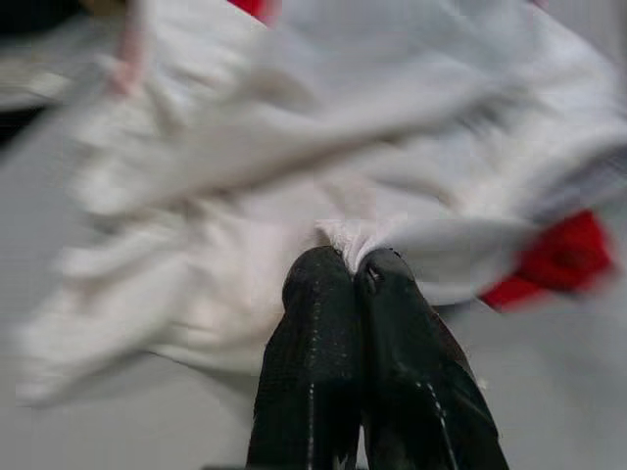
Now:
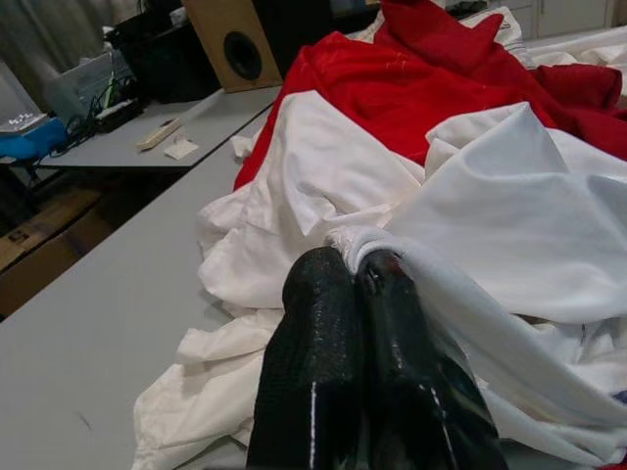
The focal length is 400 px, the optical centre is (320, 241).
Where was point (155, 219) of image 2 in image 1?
[26, 161]
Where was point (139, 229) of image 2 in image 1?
[9, 174]
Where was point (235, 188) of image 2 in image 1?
[111, 105]
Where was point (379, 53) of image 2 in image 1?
out of view
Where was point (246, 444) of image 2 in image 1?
[155, 346]
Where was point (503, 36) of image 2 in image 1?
out of view
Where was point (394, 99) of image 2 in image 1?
out of view
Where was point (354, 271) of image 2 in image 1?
on the gripper
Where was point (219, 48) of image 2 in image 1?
out of view
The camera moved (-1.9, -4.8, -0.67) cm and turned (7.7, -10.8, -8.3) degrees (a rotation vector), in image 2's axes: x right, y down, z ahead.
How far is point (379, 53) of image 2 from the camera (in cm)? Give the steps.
In image 1: out of view, so can't triangulate
Depth by eye ~ 40.8 cm
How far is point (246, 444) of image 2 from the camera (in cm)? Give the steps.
In image 1: (155, 346)
Lens distortion: small
With the camera's turn undone = (155, 346) rotated by (-7.7, 10.8, 8.3) degrees = (216, 378)
Shift in y = 378 - 444 = -66 px
Pixels from centre = 378 - 241 = 137 px
Depth = (focal length * move down - pixels from centre * move ahead) / shift = (400 * (-4.8) - 137 * (-0.67)) / (-66) = (-1920 - (-91.79)) / (-66) = -1828.21 / (-66) = 27.7 cm
